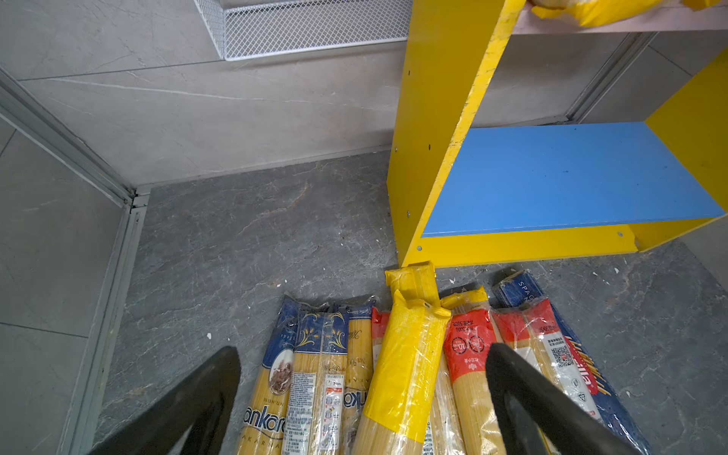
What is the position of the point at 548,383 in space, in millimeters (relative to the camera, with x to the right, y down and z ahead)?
(52, 44, 71)

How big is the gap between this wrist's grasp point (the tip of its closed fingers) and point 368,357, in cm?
33.0

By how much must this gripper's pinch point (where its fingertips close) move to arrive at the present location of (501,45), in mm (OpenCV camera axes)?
(86, -150, 64)

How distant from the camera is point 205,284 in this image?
467mm

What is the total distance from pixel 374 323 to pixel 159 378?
345 millimetres

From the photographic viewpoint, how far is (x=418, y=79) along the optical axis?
30.4 centimetres

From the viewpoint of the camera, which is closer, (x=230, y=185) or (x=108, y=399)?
(x=108, y=399)

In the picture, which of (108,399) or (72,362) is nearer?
(108,399)

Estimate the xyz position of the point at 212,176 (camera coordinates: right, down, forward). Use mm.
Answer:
(-349, -84, 586)

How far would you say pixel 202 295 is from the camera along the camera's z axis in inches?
18.03

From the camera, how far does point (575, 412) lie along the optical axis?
6.1cm

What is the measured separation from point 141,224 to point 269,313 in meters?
0.338

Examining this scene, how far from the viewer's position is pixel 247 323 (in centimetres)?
43.6

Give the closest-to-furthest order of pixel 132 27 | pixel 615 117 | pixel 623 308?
pixel 132 27 → pixel 623 308 → pixel 615 117

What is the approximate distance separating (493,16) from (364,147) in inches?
19.50

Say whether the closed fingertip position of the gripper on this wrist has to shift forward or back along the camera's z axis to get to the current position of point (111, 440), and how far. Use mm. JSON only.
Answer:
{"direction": "back", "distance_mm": 38}

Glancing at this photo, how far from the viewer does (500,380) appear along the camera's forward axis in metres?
0.086

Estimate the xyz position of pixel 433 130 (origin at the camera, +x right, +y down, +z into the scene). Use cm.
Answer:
(7.2, -8.3, 26.2)

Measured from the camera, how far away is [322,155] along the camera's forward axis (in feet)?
2.052

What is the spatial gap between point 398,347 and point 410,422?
8.0 cm

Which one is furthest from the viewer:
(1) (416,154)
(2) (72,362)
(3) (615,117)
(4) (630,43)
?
(3) (615,117)

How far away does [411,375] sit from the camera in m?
0.341

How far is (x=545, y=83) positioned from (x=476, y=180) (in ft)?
1.425

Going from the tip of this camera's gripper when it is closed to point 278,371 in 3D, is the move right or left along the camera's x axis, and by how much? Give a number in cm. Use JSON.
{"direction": "left", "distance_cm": 12.5}

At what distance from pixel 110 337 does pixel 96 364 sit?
0.041 metres

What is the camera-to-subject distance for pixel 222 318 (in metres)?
0.440

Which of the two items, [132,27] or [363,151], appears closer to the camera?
[132,27]
